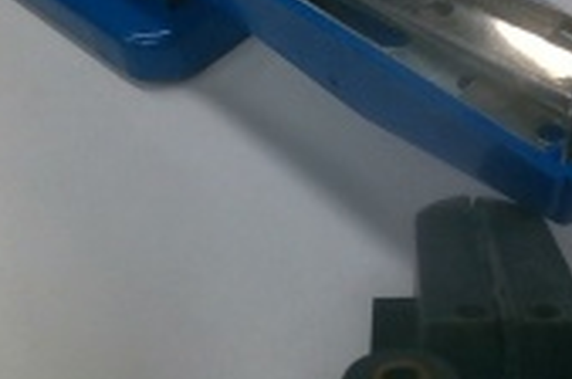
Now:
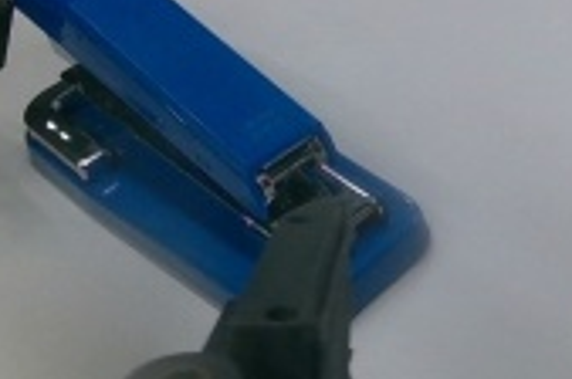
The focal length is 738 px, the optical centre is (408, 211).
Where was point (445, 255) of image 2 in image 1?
out of view
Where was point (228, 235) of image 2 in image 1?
out of view
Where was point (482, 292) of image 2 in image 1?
hidden
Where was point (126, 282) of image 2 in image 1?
out of view
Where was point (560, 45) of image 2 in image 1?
out of view
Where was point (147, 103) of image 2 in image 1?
out of view
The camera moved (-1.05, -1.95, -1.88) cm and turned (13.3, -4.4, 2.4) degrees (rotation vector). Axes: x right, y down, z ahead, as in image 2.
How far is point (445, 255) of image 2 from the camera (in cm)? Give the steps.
Match in image 1: out of view, so can't triangulate
Depth ≈ 18.3 cm
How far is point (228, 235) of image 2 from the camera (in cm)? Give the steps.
Match in image 1: out of view, so can't triangulate
Depth ≈ 17.9 cm
